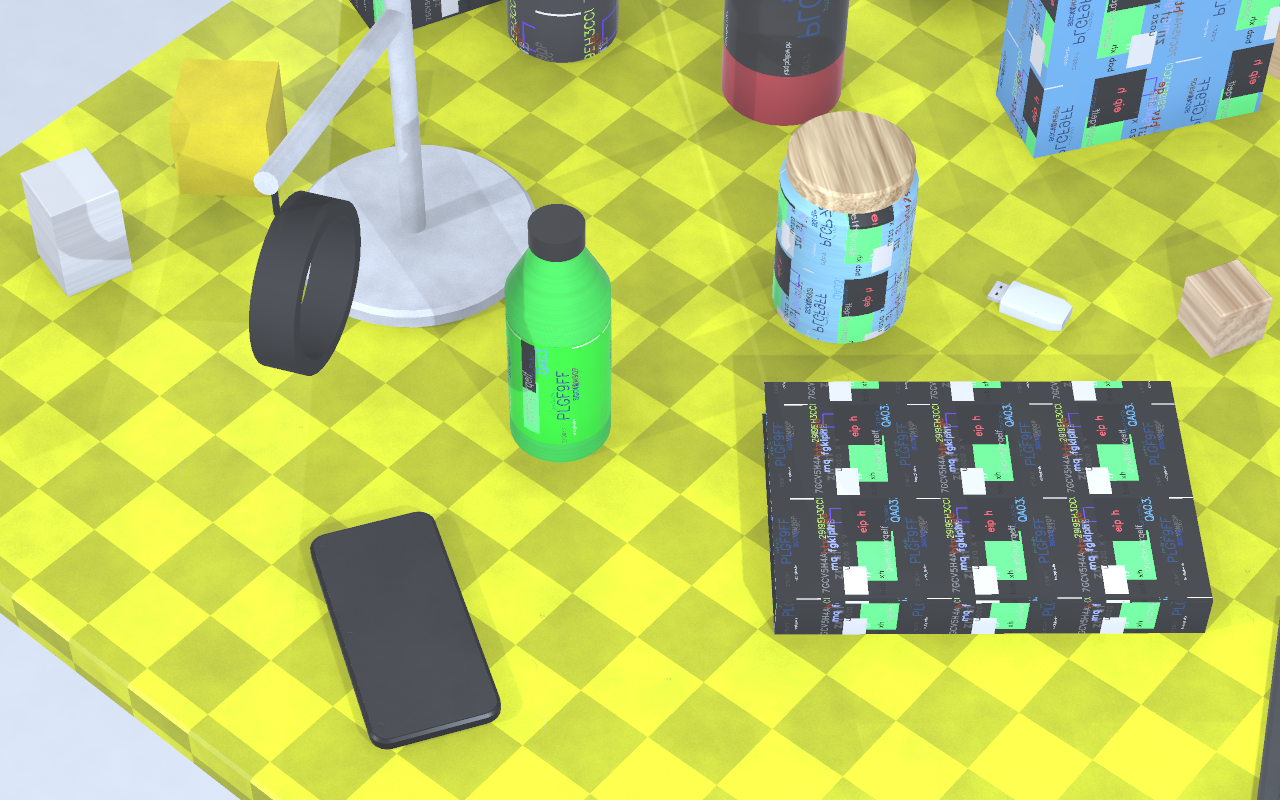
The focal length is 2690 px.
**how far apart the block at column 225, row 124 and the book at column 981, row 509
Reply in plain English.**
Straight-line distance, the block at column 225, row 124 to the book at column 981, row 509: 0.50m.

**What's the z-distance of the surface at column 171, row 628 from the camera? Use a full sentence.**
The surface at column 171, row 628 sits 1.41m from the camera.

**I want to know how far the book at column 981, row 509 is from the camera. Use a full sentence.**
Relative to the camera, the book at column 981, row 509 sits at a depth of 1.43m.

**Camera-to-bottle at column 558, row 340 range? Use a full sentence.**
The bottle at column 558, row 340 lies at roughly 1.42m from the camera.

